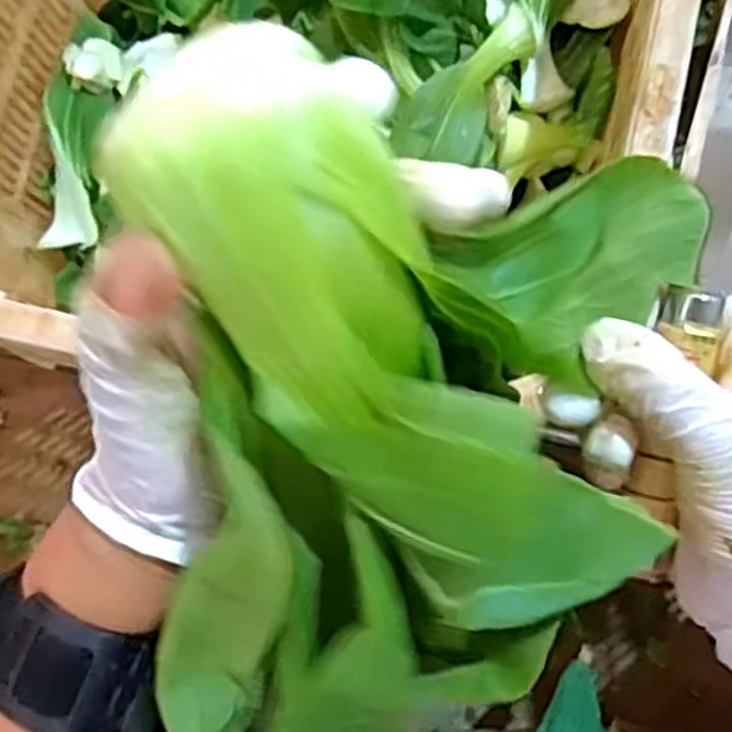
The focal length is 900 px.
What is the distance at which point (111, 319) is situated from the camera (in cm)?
21.0

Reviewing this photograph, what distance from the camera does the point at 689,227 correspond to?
10.26 inches

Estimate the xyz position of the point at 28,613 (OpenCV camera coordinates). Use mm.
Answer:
(-98, 73, 277)

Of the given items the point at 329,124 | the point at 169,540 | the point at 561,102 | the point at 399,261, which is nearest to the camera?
the point at 329,124

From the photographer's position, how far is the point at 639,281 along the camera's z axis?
0.862 feet

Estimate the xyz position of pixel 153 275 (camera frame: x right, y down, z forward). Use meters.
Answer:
(-0.046, -0.019, 0.205)

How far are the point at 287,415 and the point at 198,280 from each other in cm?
3.8

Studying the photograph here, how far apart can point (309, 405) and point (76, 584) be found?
0.107 m

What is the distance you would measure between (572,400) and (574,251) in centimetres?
4.5

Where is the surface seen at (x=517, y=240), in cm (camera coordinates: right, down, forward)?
(4.6, -3.7, 26.7)

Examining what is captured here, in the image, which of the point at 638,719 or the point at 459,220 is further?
the point at 638,719

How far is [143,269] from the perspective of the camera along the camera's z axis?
20.4 cm

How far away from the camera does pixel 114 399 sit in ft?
0.750

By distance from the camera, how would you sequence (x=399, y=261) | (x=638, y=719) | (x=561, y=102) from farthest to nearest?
(x=638, y=719), (x=561, y=102), (x=399, y=261)

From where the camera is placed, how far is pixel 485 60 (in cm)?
61.0

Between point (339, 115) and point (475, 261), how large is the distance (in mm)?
74

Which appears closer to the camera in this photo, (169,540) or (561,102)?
(169,540)

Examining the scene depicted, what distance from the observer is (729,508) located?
0.794ft

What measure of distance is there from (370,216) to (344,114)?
24 millimetres

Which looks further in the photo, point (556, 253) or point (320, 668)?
point (556, 253)

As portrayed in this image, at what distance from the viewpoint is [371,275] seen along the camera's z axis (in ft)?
0.715

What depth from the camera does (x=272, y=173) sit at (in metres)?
0.197

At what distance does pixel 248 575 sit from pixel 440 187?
0.366 feet
